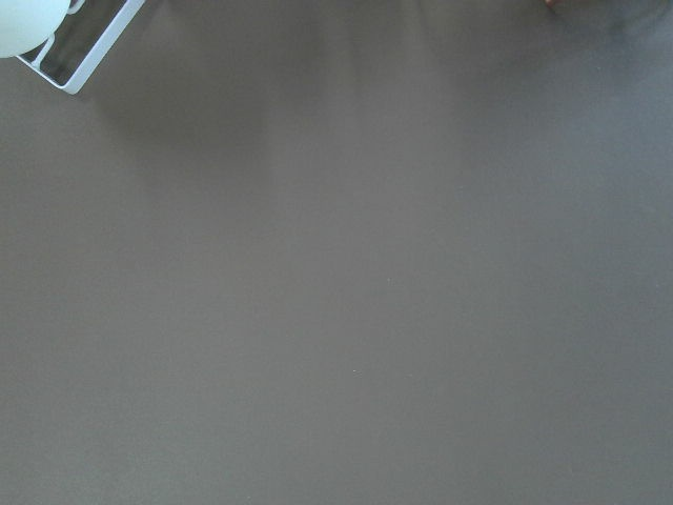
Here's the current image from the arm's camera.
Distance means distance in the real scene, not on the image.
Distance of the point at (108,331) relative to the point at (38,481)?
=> 114 mm
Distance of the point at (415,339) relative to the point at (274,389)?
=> 101 mm
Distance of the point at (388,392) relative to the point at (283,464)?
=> 86 mm
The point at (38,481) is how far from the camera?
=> 330 mm
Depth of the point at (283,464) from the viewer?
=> 332 mm
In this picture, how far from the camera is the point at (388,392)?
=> 331 mm
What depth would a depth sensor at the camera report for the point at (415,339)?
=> 330 mm
